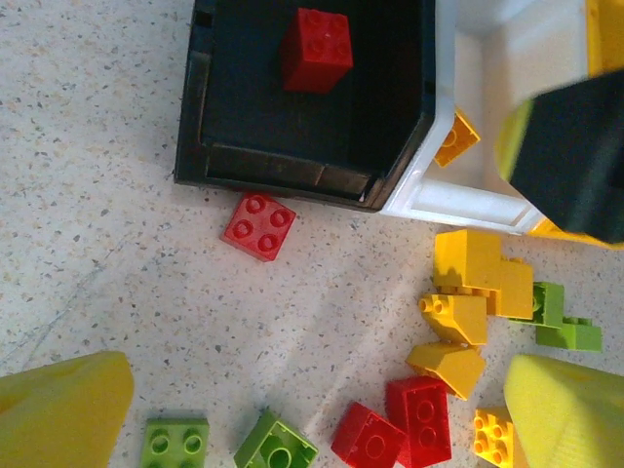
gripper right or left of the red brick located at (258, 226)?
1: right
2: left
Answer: 1
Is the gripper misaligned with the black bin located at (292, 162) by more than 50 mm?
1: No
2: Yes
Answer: 1
